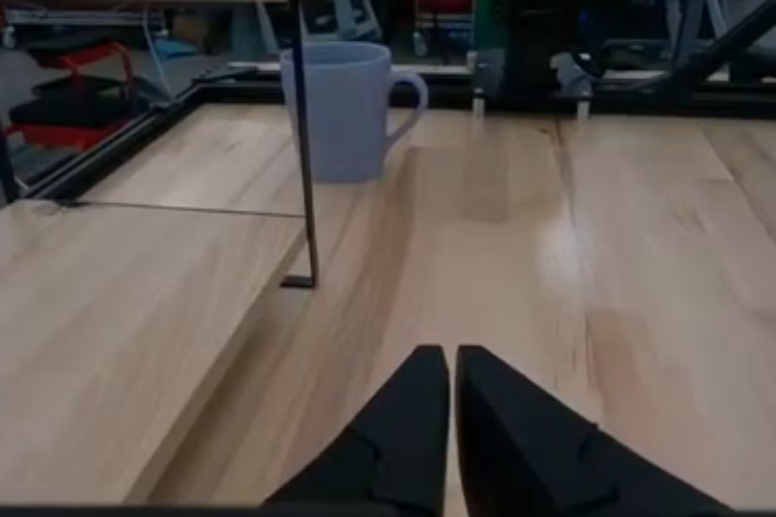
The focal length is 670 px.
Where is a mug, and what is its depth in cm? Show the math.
Location: (365, 143)
Edges: (363, 42), (371, 178)
Size in pixels = √((371 − 363)² + (178 − 42)²) = 136 px
True size ≈ 11.6 cm
Distance from the camera = focal length × true size ÷ size in pixels = 670 × 11.6 ÷ 136 = 57.1 cm
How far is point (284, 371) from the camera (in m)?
0.340
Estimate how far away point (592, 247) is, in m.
0.456
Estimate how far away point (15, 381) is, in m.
0.265
